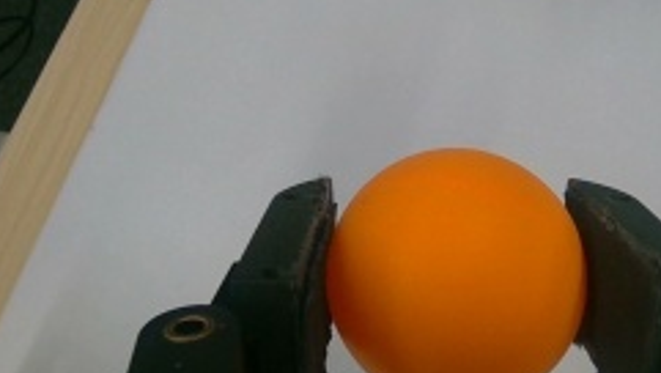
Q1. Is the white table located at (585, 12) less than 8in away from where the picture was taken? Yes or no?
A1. No.

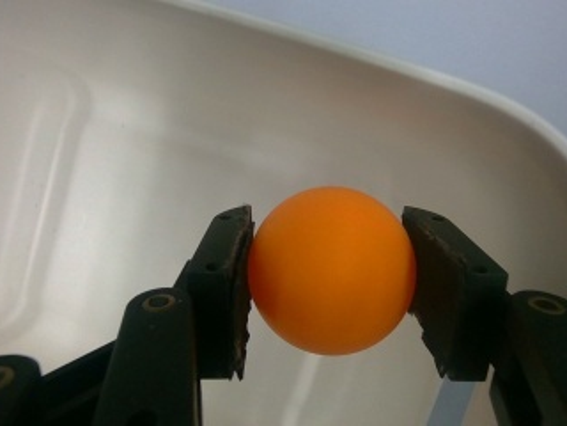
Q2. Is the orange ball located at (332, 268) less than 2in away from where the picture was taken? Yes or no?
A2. No.

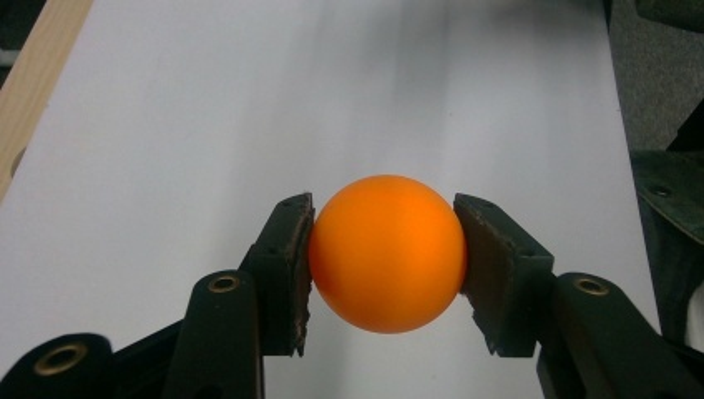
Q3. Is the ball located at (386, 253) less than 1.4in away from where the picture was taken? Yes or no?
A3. No.

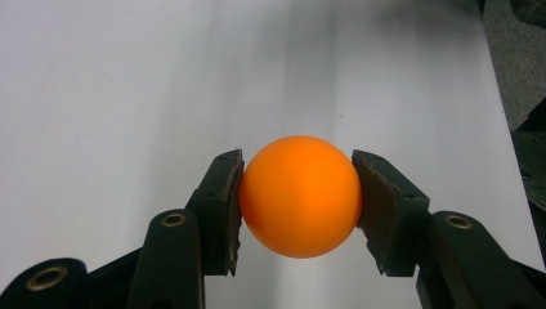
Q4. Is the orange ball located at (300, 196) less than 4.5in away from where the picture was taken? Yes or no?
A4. Yes.

